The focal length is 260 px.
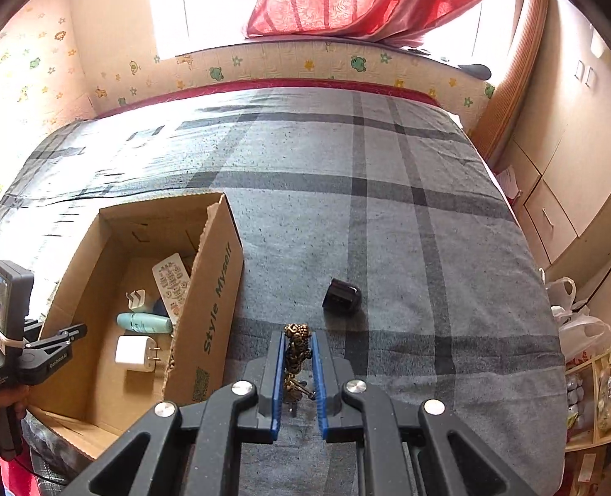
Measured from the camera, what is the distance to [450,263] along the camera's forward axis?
13.60 inches

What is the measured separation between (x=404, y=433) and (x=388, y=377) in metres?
0.217

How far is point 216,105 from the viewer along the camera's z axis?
0.720 m

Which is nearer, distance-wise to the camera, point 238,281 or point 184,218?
point 184,218

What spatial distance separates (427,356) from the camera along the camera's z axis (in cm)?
26.0

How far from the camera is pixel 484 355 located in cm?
25.0

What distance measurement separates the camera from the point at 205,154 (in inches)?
21.20

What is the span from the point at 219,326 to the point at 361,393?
212 mm

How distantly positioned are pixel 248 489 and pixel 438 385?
0.238 m

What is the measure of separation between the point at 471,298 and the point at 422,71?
1155 millimetres

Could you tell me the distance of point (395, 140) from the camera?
1.883 feet

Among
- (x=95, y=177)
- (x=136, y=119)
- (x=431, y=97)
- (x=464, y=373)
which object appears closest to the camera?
(x=464, y=373)

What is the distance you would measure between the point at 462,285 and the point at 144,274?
0.477 meters

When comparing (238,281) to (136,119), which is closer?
(238,281)

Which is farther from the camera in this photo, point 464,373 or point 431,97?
point 431,97

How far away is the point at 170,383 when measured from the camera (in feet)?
0.483

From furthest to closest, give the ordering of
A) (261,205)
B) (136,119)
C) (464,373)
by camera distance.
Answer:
1. (136,119)
2. (261,205)
3. (464,373)

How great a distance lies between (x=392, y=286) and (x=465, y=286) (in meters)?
0.119

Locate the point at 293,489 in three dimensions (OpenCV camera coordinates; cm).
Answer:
(-1.0, 23.8, 16.9)

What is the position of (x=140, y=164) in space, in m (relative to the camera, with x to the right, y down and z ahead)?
(-0.434, -0.237, 0.557)

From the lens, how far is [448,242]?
1.216 ft

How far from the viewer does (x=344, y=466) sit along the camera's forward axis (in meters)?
0.185

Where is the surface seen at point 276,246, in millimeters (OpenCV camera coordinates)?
(-41, -2, 366)
